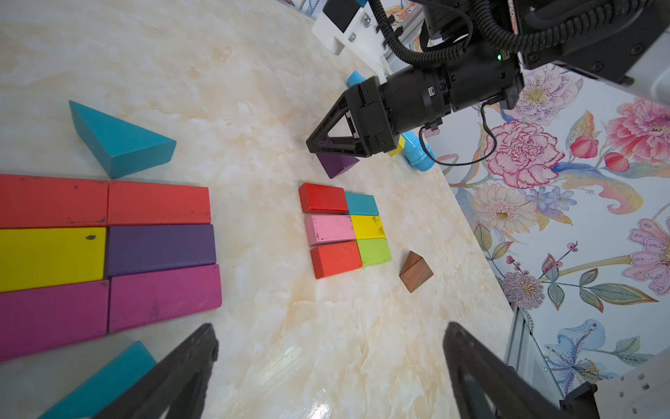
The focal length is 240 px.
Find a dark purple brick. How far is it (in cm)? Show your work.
Location: (143, 248)
Opposite edges: (160, 225), (161, 270)
Apparent size = sqrt((161 - 160)**2 + (270 - 225)**2) = 45 px
Real size ~ 2.9 cm
Depth = focal length * real size / apparent size = 240 * 2.9 / 45 = 15.5 cm
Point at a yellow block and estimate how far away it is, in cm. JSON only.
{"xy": [52, 262], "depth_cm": 12.5}
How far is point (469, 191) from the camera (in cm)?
62.7
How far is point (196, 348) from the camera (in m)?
0.08
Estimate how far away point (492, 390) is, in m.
0.07
